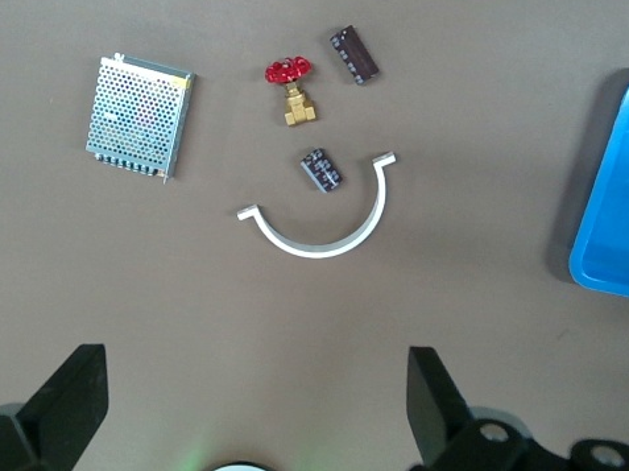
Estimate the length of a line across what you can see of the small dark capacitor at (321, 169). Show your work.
Actual size: about 5.1 cm
Endpoints: (308, 152), (334, 187)
Size in the image = sqrt((334 - 308)^2 + (187 - 152)^2) = 44 px
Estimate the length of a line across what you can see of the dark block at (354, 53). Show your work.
Actual size: about 6.3 cm
Endpoints: (339, 30), (370, 78)
Size in the image = sqrt((370 - 339)^2 + (78 - 30)^2) = 57 px
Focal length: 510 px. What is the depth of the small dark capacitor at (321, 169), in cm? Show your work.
Distance = focal length * actual size / size in the image = 510 * 5.1 / 44 = 59.1 cm
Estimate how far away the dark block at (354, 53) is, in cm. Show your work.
Distance = focal length * actual size / size in the image = 510 * 6.3 / 57 = 56.4 cm
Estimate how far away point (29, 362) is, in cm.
69.9
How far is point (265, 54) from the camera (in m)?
0.595
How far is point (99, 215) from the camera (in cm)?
64.8
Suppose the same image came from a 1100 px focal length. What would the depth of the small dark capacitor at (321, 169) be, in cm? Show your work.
Distance = focal length * actual size / size in the image = 1100 * 5.1 / 44 = 127.5 cm
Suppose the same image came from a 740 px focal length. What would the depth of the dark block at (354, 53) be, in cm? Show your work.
Distance = focal length * actual size / size in the image = 740 * 6.3 / 57 = 81.8 cm
